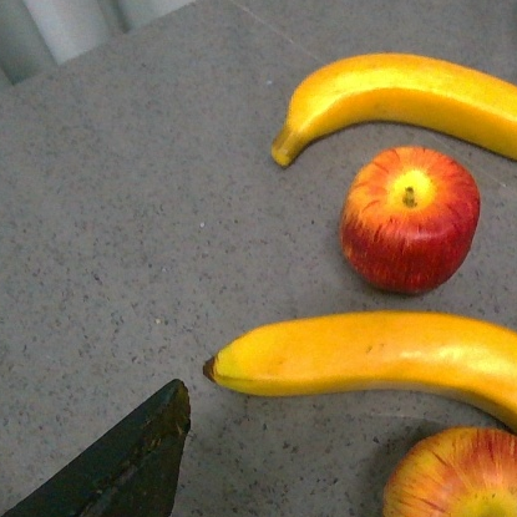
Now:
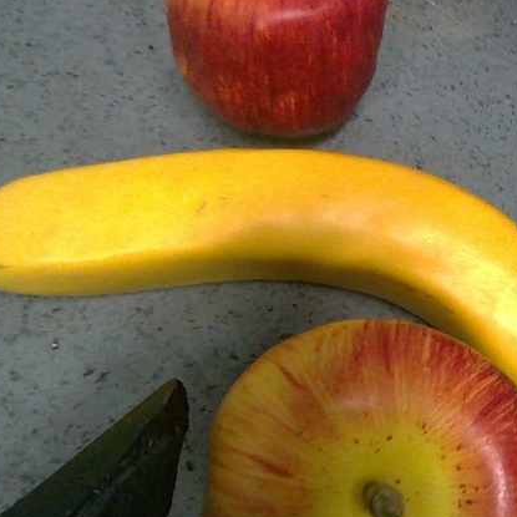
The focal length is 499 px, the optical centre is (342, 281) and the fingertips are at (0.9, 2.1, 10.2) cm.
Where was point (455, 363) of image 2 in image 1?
out of view
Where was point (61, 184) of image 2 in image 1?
[285, 331]
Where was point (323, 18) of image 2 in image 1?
[443, 238]
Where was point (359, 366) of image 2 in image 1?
[476, 456]
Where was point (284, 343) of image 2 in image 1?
[430, 439]
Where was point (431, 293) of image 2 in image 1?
[509, 407]
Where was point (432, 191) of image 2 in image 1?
[510, 341]
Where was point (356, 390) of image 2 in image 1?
[475, 468]
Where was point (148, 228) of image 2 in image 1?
[338, 361]
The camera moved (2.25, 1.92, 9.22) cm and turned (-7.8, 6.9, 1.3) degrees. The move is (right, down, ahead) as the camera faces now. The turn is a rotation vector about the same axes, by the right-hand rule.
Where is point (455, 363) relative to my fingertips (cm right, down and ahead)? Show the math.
Same point in image 1: out of view, so can't triangulate
Depth ≈ 8.6 cm
Right of the camera = (x − centre x) × depth ÷ focal length = (455 − 342) × 8.6 ÷ 499 = 1.9 cm
Down from the camera = (y − centre y) × depth ÷ focal length = (363 − 281) × 8.6 ÷ 499 = 1.4 cm
From the fingertips = (right, down, depth) − fingertips = (1.9, 1.4, 8.6) − (0.9, 2.1, 10.2) = (1.0, -0.7, -1.6) cm
Between the fingers? maybe
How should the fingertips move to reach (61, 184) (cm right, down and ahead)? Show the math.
Same point in image 1: (285, 331)
Lens distortion: small
With the camera's turn undone = (285, 331) rotated by (7.8, -6.9, -1.3) degrees = (224, 265)
Shift in x = 224 − 61 = 163 px
Pixels from centre = 224 − 342 = -118 px
Depth = (focal length × move right − pixels from centre × move ahead) ÷ shift = (499 × 2.25 − (-118) × 9.22) ÷ 163 = (1122.75 − (-1087.96)) ÷ 163 = 2210.71 ÷ 163 = 13.6 cm
Right of the camera = (x − centre x) × depth ÷ focal length = (61 − 342) × 13.6 ÷ 499 = -7.7 cm
Down from the camera = (y − centre y) × depth ÷ focal length = (184 − 281) × 13.6 ÷ 499 = -2.6 cm
From the fingertips = (right, down, depth) − fingertips = (-7.7, -2.6, 13.6) − (0.9, 2.1, 10.2) = (-8.6, -4.7, 3.4) cm
Between the fingers? no
